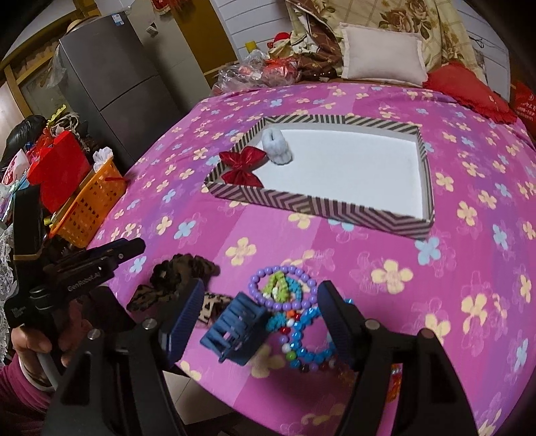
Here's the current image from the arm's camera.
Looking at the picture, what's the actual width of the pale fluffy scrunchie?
3.9 cm
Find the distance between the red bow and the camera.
34.1 cm
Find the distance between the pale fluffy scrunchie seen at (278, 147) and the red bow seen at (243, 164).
6.9 cm
